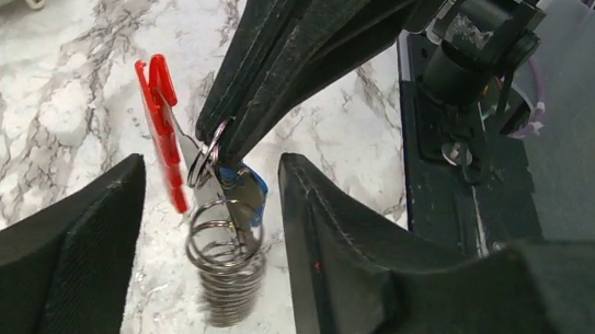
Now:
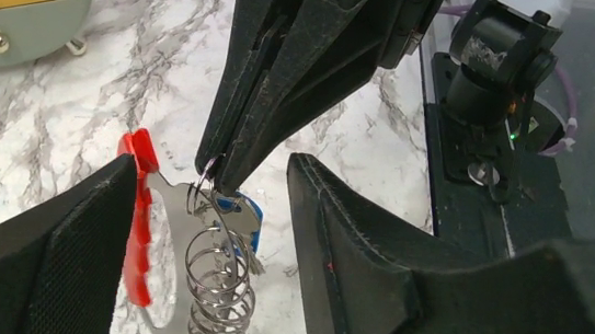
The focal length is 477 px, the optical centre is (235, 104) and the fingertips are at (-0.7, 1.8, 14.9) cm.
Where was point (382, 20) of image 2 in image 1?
out of view
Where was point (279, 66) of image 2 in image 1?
[314, 14]
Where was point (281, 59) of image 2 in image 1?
[316, 6]
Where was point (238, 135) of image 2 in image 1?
[254, 95]
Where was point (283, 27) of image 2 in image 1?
out of view
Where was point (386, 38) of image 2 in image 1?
out of view
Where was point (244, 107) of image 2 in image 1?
[264, 63]
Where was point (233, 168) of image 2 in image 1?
[244, 134]
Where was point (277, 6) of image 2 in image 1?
out of view
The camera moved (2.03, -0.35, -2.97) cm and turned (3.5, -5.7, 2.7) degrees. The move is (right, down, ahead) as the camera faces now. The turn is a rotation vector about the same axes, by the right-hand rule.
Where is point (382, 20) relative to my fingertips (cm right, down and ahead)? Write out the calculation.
Same point in image 1: out of view, so can't triangulate
Depth ≈ 16.1 cm
Right of the camera = (x - centre x) · depth / focal length = (382 - 235) · 16.1 / 477 = 5.0 cm
Down from the camera = (y - centre y) · depth / focal length = (20 - 104) · 16.1 / 477 = -2.8 cm
From the fingertips = (right, down, depth) - fingertips = (5.0, -2.8, 16.1) - (-0.7, 1.8, 14.9) = (5.7, -4.6, 1.2) cm
Between the fingers? no
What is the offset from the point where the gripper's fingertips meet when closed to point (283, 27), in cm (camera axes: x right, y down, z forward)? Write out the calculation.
Same point in image 1: out of view, so can't triangulate
Depth ≈ 15.0 cm
Right of the camera = (x - centre x) · depth / focal length = (283 - 235) · 15.0 / 477 = 1.5 cm
Down from the camera = (y - centre y) · depth / focal length = (27 - 104) · 15.0 / 477 = -2.4 cm
From the fingertips = (right, down, depth) - fingertips = (1.5, -2.4, 15.0) - (-0.7, 1.8, 14.9) = (2.2, -4.2, 0.1) cm
Between the fingers? no
